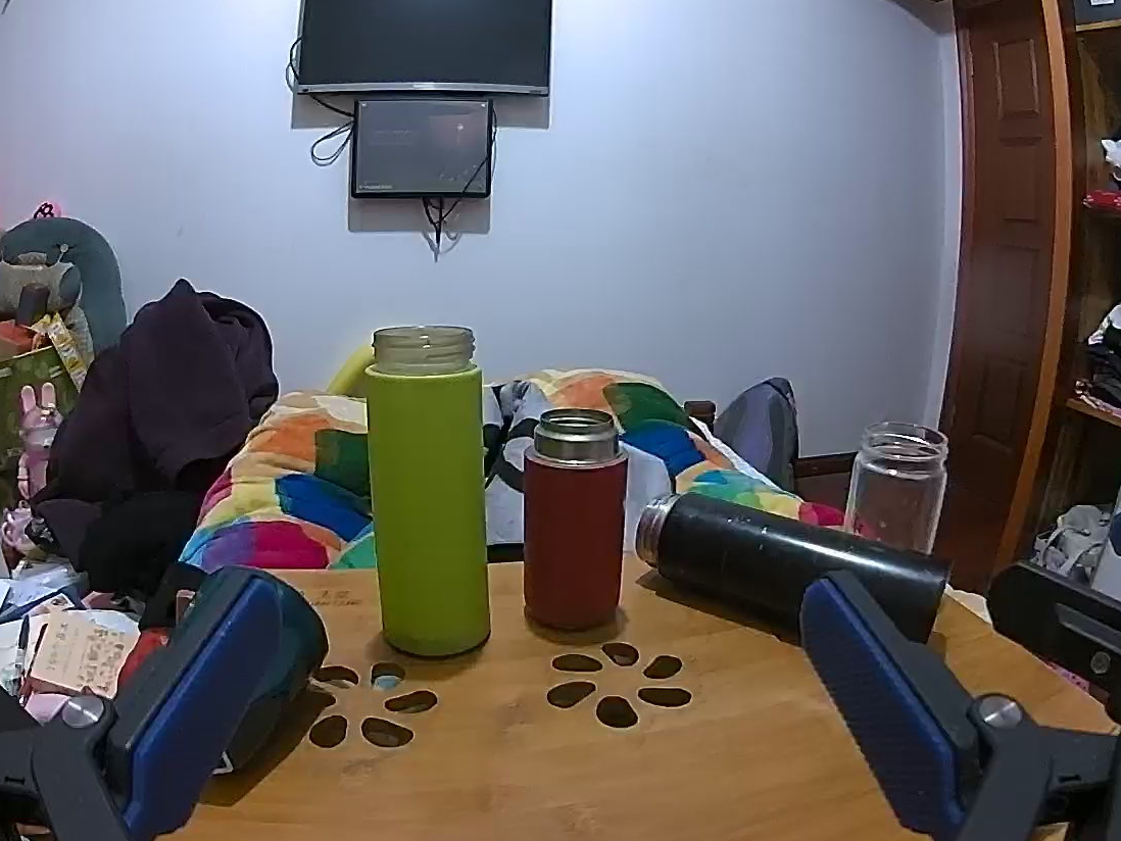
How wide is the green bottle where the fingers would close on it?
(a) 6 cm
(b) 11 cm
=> (a)
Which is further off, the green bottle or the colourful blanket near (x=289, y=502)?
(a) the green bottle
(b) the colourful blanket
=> (b)
